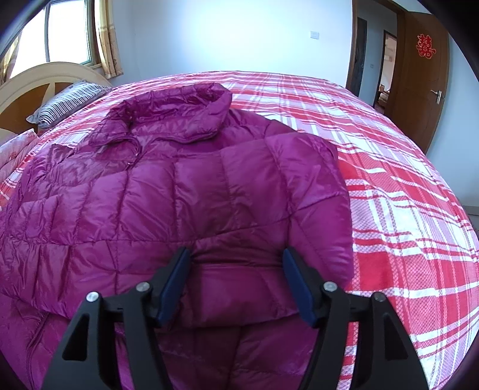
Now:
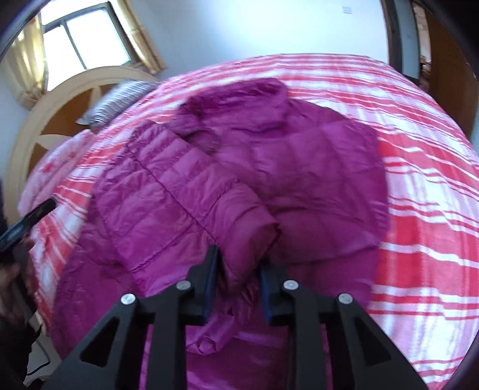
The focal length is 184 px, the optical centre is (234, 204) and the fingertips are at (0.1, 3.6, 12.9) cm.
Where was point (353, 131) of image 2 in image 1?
[307, 145]
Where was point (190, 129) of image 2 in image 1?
[113, 137]
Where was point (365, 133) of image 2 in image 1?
[322, 148]
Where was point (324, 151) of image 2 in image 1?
[267, 173]
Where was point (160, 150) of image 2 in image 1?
[68, 160]
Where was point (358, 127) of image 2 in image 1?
[313, 140]
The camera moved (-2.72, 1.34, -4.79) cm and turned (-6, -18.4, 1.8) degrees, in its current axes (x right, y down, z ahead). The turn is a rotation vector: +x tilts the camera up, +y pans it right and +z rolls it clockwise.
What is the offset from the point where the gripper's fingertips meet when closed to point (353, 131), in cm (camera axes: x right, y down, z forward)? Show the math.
Match in image 1: (307, 145)
Lens distortion: too large to triangulate
Depth ≈ 17.1 cm
Right of the camera ≈ 14.1 cm
Down from the camera ≈ -8.7 cm
Offset = (right, down, depth) − fingertips = (14.1, -8.7, 17.1) − (0.1, 3.6, 12.9) = (14.0, -12.3, 4.2) cm
Between the fingers? no
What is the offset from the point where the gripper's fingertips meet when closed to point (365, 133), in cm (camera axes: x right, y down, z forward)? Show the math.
Match in image 1: (322, 148)
Lens distortion: too large to triangulate
Depth ≈ 16.7 cm
Right of the camera ≈ 15.8 cm
Down from the camera ≈ -8.6 cm
Offset = (right, down, depth) − fingertips = (15.8, -8.6, 16.7) − (0.1, 3.6, 12.9) = (15.7, -12.2, 3.8) cm
Between the fingers? no
